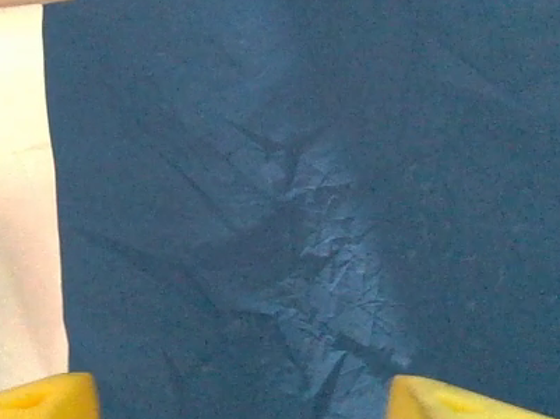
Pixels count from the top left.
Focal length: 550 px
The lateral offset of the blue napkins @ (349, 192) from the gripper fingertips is 3.6 cm to the right.
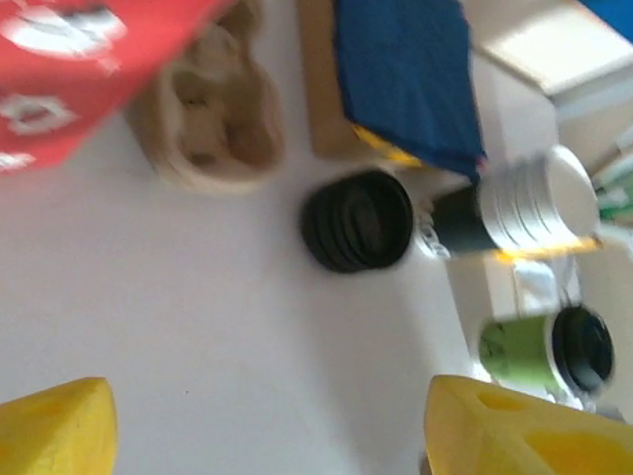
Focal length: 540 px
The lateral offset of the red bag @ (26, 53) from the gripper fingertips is 8.8 cm to the left.
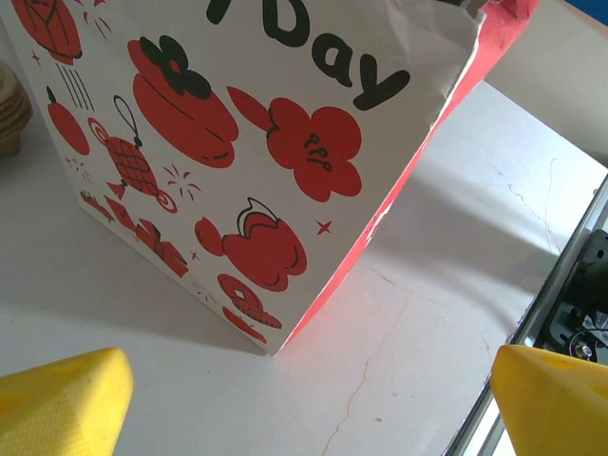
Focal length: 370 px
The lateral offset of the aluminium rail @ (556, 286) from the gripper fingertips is 26.9 cm to the right.
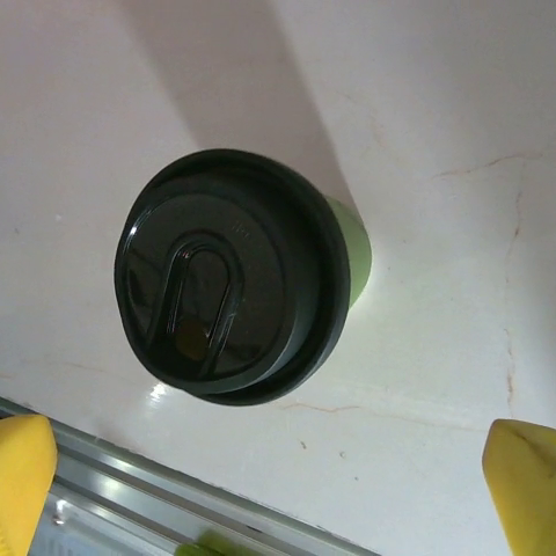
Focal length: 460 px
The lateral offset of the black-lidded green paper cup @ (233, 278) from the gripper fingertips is 1.1 cm to the left.
